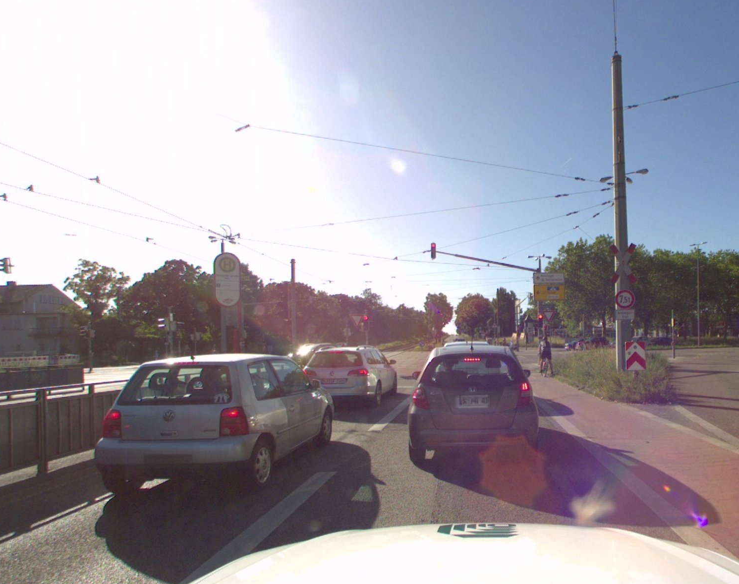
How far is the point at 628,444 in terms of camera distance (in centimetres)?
623

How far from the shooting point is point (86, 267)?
7268cm

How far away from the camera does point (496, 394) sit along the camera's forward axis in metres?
5.61

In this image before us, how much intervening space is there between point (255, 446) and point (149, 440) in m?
1.00

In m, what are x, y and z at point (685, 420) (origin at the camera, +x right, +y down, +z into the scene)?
(5.97, 2.36, 7.91)

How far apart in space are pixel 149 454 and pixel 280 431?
4.10ft

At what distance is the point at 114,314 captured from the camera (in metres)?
71.3

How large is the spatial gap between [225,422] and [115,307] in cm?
8063

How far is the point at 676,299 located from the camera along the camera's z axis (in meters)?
70.9

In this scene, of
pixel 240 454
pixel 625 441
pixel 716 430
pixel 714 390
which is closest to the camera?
pixel 240 454

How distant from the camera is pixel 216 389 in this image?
6.50m

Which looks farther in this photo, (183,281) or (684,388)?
(183,281)

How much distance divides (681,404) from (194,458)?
34.0 feet

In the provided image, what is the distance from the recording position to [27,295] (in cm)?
9058

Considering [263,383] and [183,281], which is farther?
[183,281]

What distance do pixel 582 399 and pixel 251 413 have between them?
943cm

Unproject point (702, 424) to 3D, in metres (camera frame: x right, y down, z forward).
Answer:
(5.99, 2.32, 7.45)

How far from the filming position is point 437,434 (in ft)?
18.6

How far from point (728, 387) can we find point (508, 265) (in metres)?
16.4

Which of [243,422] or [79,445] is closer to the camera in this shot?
[243,422]

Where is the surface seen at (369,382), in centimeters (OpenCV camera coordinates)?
(10, 211, 1142)

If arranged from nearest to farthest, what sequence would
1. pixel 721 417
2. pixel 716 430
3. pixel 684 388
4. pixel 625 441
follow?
pixel 625 441 < pixel 716 430 < pixel 721 417 < pixel 684 388

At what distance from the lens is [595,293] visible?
69.8m
